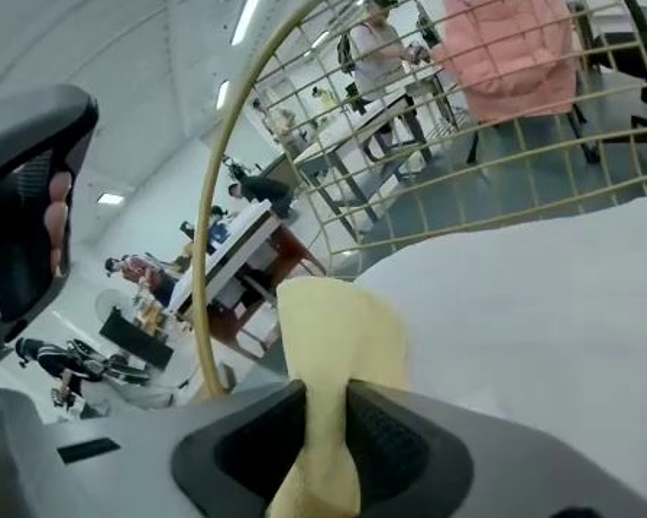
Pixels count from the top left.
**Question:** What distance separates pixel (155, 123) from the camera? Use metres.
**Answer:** about 2.922 m

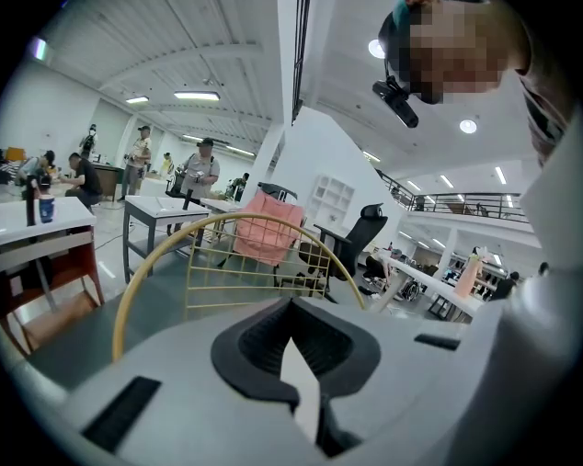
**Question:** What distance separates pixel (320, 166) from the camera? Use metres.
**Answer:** about 3.263 m

